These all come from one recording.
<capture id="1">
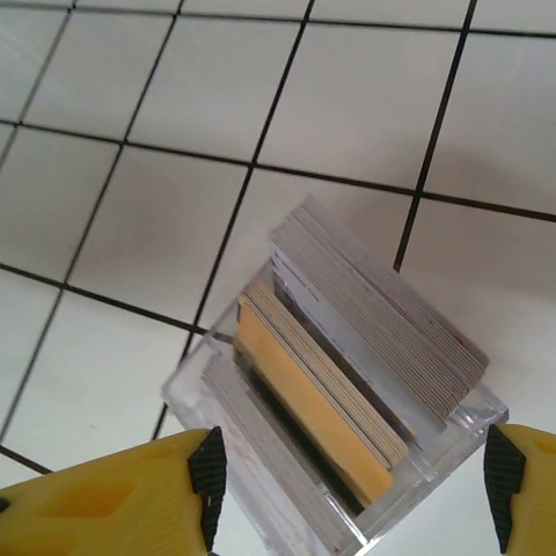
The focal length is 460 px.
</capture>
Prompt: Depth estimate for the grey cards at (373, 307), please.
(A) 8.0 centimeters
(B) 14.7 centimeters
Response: B

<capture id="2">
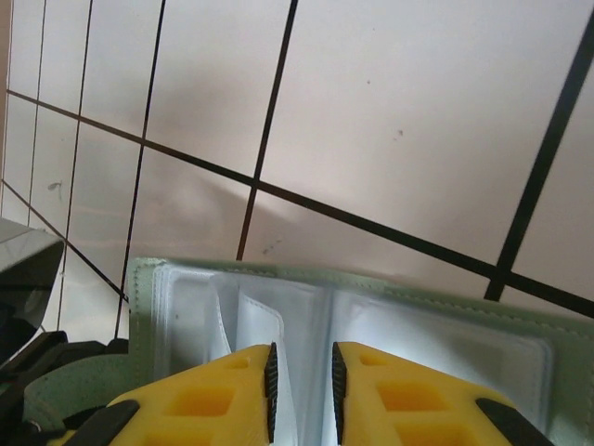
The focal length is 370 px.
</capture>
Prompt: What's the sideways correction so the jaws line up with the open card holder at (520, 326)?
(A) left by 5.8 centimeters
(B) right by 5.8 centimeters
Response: B

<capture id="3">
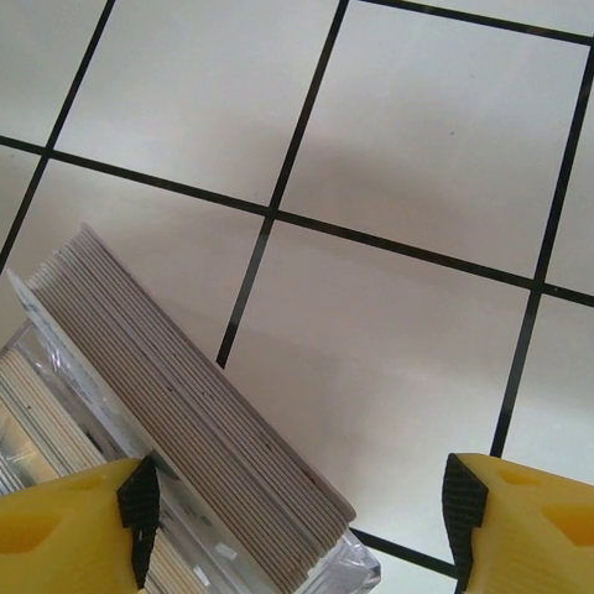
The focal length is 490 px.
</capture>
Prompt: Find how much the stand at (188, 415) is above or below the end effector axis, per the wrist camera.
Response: Up by 1.1 centimeters.

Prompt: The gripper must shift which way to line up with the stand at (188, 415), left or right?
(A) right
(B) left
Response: B

